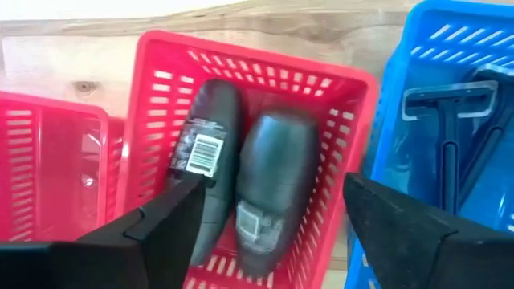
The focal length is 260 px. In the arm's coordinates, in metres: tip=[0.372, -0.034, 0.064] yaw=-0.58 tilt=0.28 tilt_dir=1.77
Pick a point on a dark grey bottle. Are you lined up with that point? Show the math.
Dark grey bottle: pixel (281, 147)
Going straight down, the gripper lands at: (286, 171)
Gap right in the image ≈ -0.003 m
Gap up in the image ≈ 0.012 m
Image right, in the arm's axes = (cos(yaw), sin(yaw)) = (cos(-0.58), sin(-0.58)) = (0.836, -0.548)
Image up, in the arm's axes = (-sin(yaw), cos(yaw)) = (0.548, 0.836)
Move = gap right × image right + gap up × image up = -0.003 × (0.836, -0.548) + 0.012 × (0.548, 0.836) = (0.004, 0.012) m
New position = tip + move = (0.372, -0.034) + (0.004, 0.012) = (0.376, -0.022) m
Length of the move = √(0.004² + 0.012²) = 0.013 m
Lined up (within 0.02 m)? 0.013 < 0.02, so yes
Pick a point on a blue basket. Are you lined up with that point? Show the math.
Blue basket: pixel (458, 38)
Going straight down, the gripper lands at: (286, 171)
Gap right in the image ≈ 0.079 m
Gap up in the image ≈ 0.066 m
Image right, in the arm's axes = (cos(yaw), sin(yaw)) = (cos(-0.58), sin(-0.58)) = (0.836, -0.548)
Image up, in the arm's axes = (-sin(yaw), cos(yaw)) = (0.548, 0.836)
Move = gap right × image right + gap up × image up = 0.079 × (0.836, -0.548) + 0.066 × (0.548, 0.836) = (0.102, 0.012) m
New position = tip + move = (0.372, -0.034) + (0.102, 0.012) = (0.474, -0.022) m
Length of the move = √(0.102² + 0.012²) = 0.103 m
Lined up (within 0.02 m)? 0.103 ≥ 0.02, so no
